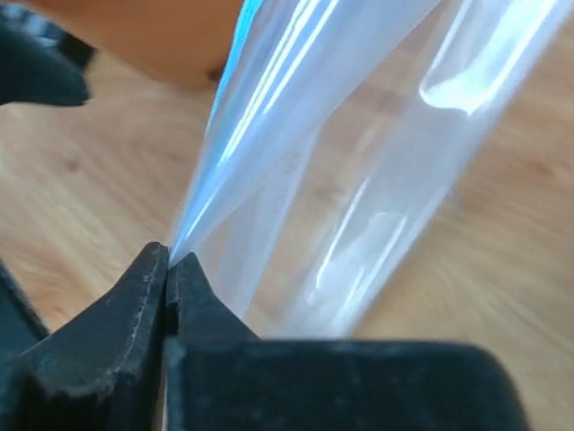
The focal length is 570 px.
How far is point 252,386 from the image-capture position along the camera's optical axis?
0.109ft

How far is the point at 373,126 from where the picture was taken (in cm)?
34.2

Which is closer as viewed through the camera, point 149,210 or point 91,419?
point 91,419

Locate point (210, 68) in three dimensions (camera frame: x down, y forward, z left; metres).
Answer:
(-0.108, 0.407, 0.056)

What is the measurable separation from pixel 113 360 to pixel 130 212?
14.36 inches

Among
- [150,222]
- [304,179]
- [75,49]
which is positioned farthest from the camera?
[75,49]

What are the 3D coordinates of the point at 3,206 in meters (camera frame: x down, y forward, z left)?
(-0.008, 0.527, 0.284)

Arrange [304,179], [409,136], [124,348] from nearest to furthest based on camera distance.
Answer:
[124,348] → [409,136] → [304,179]

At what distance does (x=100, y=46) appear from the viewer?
0.368 m

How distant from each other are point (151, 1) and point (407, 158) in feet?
0.574

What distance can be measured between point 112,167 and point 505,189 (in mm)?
301

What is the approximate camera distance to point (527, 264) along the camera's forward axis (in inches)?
10.91

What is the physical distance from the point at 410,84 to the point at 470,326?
0.460 ft

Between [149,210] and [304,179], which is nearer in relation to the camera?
[304,179]

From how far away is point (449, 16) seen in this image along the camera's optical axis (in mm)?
335

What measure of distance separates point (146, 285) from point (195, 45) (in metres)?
0.292

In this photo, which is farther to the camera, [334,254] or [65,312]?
[65,312]

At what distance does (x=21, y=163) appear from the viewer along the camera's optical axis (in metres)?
0.537

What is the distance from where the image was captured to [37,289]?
45.5cm

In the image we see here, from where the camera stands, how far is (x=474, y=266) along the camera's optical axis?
0.945 ft

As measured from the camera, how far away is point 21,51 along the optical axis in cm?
21.5

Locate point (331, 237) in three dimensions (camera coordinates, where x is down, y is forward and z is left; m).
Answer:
(0.012, 0.332, -0.024)

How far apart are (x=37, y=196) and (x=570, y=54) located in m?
0.428
